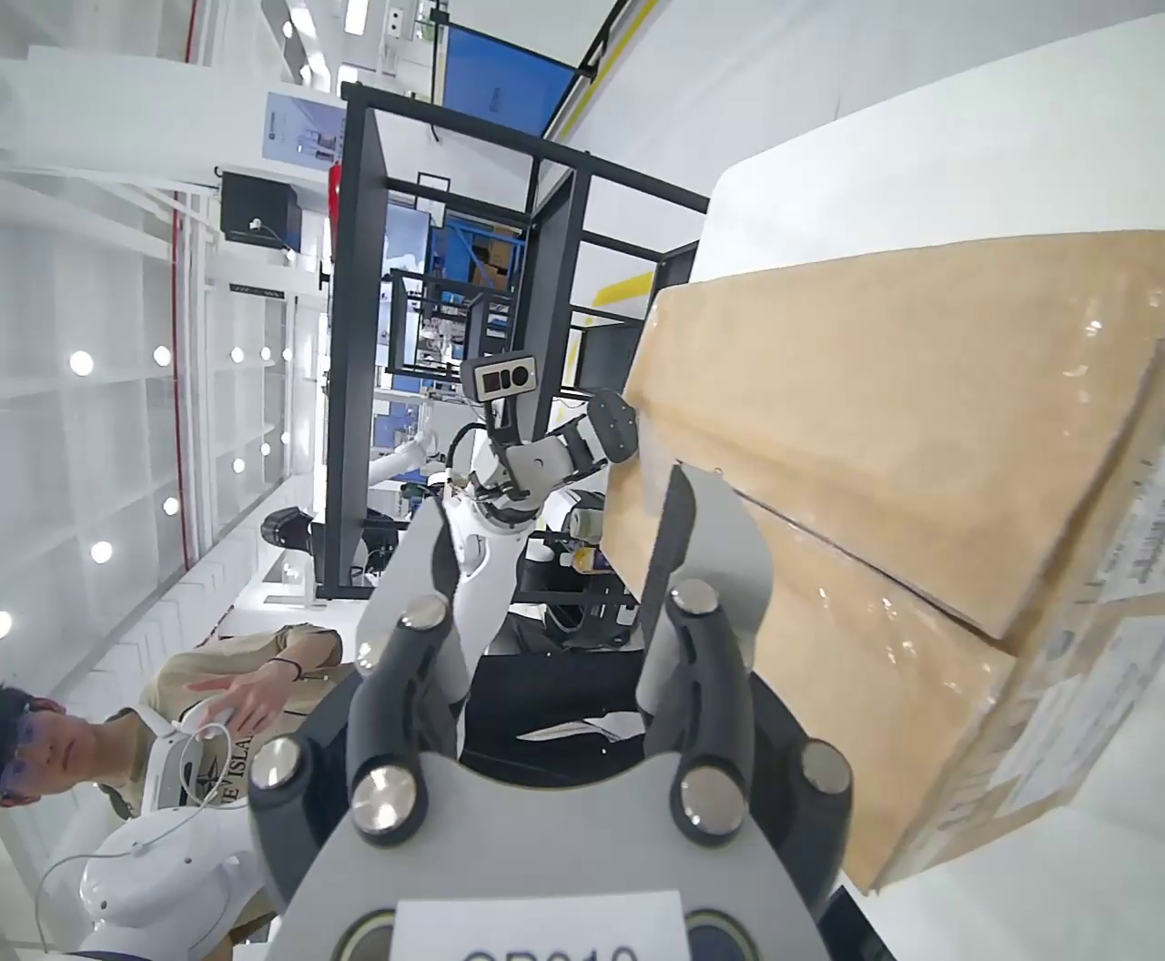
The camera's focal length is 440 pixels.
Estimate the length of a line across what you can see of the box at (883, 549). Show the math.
Real span ≈ 23.9 cm
Opposite edges: (883, 254), (883, 884)
Span in pixels = 884 − 254 = 630 px
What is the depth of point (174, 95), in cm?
255.9
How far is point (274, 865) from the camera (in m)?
0.055
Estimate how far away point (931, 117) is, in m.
0.294
